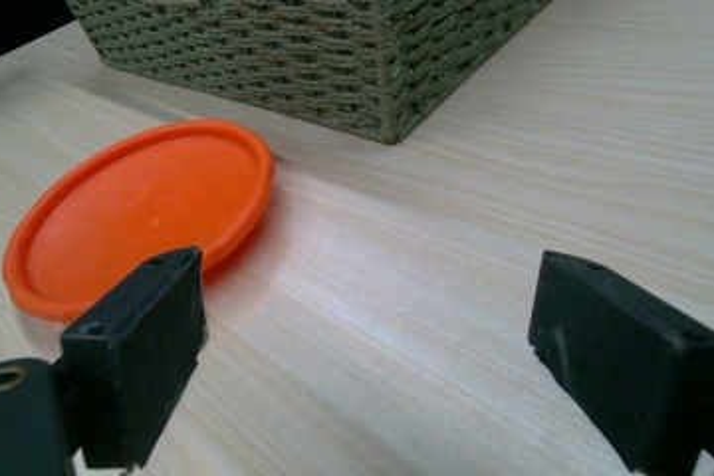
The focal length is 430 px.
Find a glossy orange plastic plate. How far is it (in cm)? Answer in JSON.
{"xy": [169, 193], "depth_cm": 25.6}
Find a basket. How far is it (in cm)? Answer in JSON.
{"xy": [352, 64], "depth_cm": 23.1}
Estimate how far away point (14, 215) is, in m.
0.293
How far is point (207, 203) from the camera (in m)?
0.241
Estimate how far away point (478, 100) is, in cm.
26.5
